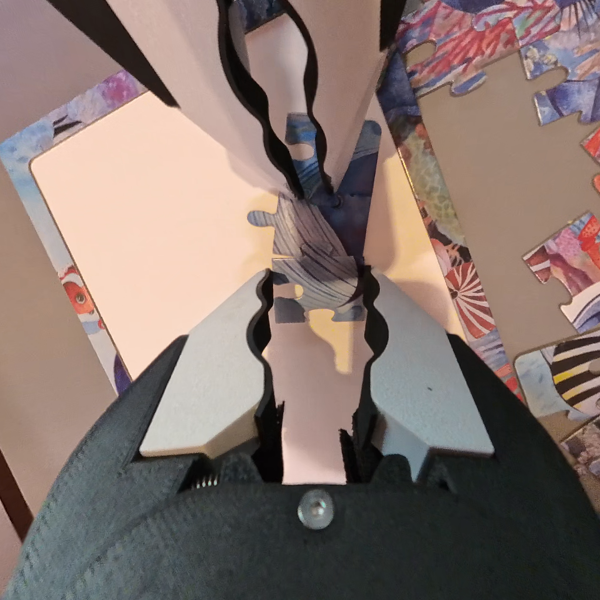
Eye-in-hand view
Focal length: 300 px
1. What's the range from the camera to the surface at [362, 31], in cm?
7.8 centimetres.
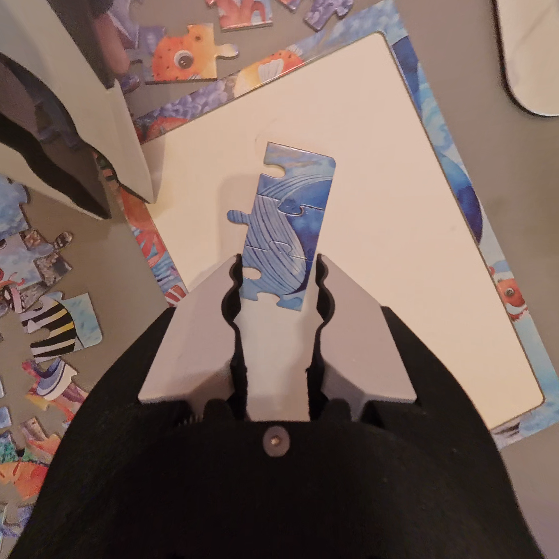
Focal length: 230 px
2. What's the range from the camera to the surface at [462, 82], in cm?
15.4 centimetres.
